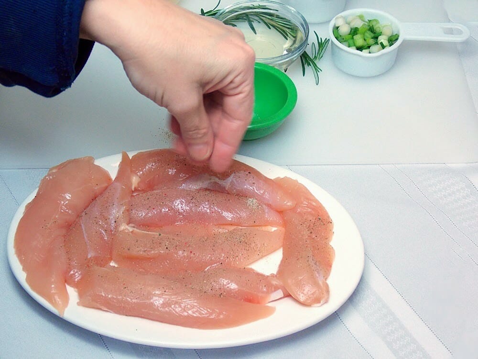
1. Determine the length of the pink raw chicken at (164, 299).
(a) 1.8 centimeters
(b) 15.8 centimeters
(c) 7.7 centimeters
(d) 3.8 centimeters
(b)
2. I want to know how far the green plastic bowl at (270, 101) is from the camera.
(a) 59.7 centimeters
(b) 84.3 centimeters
(b)
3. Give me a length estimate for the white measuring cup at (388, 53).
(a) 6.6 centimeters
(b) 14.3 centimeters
(b)
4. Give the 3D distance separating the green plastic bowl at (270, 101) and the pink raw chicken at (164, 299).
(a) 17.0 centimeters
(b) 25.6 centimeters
(b)
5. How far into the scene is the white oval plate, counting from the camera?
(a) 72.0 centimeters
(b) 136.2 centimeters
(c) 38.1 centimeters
(a)
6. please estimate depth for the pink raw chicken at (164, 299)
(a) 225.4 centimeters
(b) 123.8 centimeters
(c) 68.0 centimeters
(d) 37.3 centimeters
(c)
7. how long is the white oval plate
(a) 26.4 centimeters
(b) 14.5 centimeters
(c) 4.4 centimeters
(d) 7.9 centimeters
(a)
